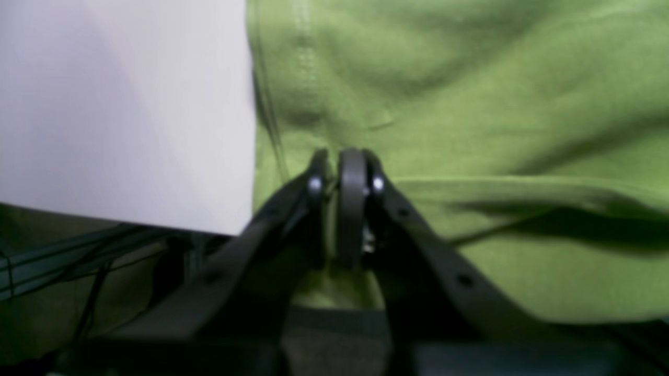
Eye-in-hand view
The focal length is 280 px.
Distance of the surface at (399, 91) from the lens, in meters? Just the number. 0.12
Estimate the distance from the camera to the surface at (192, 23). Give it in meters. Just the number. 0.13
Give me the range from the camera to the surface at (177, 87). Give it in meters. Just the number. 0.13
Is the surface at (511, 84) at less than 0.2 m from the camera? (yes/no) Yes.
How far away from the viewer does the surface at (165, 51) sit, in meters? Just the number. 0.13
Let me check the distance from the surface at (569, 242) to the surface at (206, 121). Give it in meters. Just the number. 0.18
